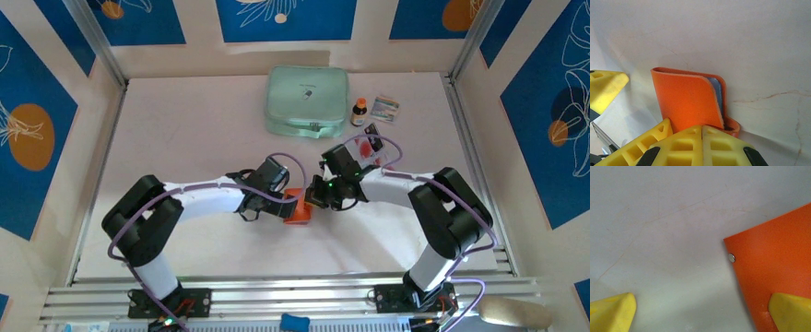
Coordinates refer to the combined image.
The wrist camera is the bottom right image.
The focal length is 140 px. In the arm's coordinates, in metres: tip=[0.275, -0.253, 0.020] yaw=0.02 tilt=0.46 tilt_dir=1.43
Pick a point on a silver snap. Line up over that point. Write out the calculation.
Silver snap: at (731, 257)
Going straight down, the gripper lands at: (702, 297)
Gap right in the picture ≈ 0.020 m
Gap up in the picture ≈ 0.029 m
Picture right, in the arm's axes = (cos(yaw), sin(yaw)) = (cos(0.02), sin(0.02)) = (1.000, 0.020)
Picture up, in the arm's axes = (-sin(yaw), cos(yaw)) = (-0.020, 1.000)
Move = gap right * picture right + gap up * picture up = 0.020 * (1.000, 0.020) + 0.029 * (-0.020, 1.000) = (0.019, 0.029) m
Goal = tip + move = (0.275, -0.253) + (0.019, 0.029) = (0.294, -0.224) m
Length of the move = sqrt(0.019^2 + 0.029^2) = 0.035 m
Lined up to begin with (within 0.02 m)? 0.035 >= 0.02, so no
